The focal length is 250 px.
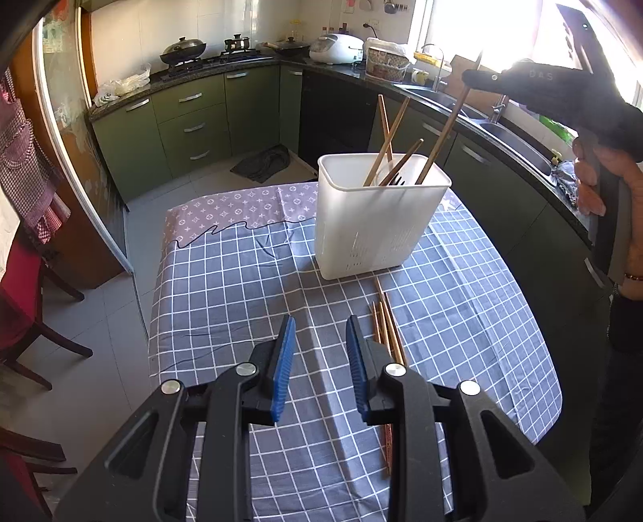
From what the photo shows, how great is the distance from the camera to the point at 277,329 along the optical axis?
0.291m

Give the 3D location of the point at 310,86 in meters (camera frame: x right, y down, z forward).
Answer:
(-0.054, -1.030, 1.179)

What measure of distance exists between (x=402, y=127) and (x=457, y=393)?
3.496 feet

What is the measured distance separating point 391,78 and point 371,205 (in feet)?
3.644

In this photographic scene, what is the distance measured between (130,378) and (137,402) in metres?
0.119

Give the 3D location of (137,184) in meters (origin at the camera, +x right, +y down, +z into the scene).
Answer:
(-1.233, -0.535, 1.278)

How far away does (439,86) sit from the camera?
973 mm

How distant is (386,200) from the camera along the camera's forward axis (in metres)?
0.230

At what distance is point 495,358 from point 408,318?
15.9cm

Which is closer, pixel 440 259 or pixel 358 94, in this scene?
pixel 440 259

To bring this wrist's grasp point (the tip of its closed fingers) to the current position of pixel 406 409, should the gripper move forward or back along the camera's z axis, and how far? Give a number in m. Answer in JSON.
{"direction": "back", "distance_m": 0.072}

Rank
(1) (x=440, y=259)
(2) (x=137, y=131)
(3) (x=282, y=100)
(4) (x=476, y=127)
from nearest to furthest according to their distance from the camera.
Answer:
(1) (x=440, y=259) → (4) (x=476, y=127) → (2) (x=137, y=131) → (3) (x=282, y=100)

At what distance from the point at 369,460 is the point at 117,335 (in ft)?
4.125

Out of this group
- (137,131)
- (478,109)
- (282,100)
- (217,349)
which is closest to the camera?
(217,349)

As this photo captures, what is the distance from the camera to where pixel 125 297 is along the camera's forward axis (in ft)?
3.286

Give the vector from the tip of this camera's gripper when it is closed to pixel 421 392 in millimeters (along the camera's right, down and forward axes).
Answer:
(32, 6, -66)

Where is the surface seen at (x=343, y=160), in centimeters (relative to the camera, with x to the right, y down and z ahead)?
(2.6, -11.1, 25.0)

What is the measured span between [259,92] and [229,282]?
1.597m

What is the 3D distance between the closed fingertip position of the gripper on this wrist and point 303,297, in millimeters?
189

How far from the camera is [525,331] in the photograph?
304 mm

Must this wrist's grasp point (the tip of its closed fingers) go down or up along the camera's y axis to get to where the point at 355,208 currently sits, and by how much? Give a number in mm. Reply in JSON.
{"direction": "up", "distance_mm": 87}

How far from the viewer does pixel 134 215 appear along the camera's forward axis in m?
1.346

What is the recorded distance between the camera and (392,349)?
28.4 cm

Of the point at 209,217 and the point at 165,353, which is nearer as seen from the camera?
the point at 165,353

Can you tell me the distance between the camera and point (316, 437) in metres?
0.217

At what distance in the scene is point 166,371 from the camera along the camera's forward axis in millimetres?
239

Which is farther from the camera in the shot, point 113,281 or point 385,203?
point 113,281
